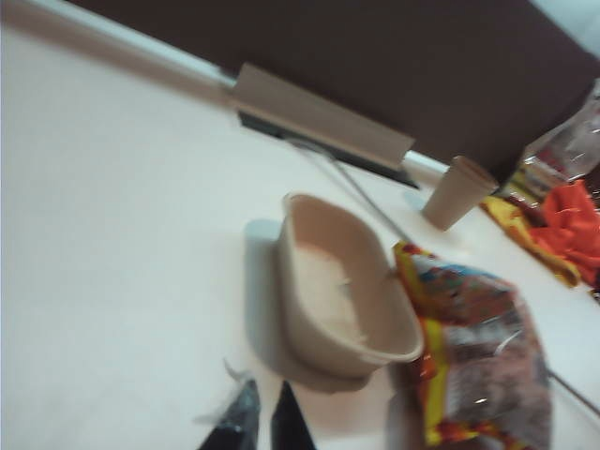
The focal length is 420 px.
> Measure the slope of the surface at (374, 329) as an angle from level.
65 degrees
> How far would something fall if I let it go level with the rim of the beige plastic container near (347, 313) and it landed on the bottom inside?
4.7 cm
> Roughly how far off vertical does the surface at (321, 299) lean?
90 degrees
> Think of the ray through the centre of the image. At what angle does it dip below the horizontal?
29 degrees
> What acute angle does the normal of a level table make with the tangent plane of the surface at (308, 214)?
20 degrees
